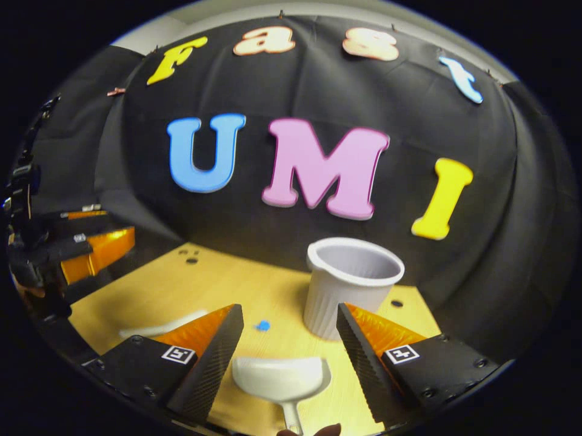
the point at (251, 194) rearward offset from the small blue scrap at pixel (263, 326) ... 0.199 metres
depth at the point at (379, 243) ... 0.585 metres
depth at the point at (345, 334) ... 0.108 metres
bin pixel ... (353, 284)
